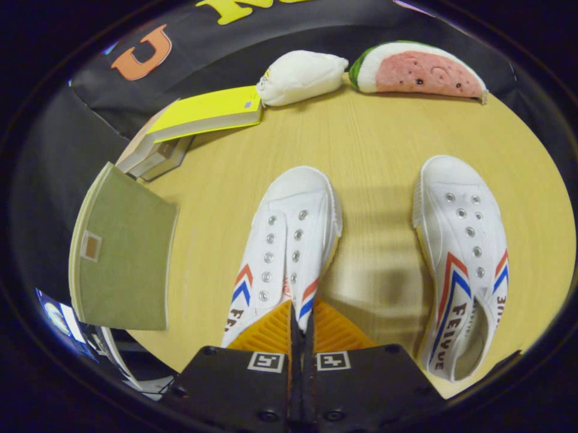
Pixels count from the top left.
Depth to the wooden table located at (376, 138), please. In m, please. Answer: 0.219 m
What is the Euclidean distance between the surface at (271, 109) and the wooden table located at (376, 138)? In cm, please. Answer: 26.3 cm
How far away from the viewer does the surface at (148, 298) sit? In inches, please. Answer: 8.4 in
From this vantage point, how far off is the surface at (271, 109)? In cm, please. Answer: 36.5 cm
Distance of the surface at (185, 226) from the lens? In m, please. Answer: 0.299 m
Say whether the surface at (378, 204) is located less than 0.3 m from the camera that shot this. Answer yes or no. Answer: yes
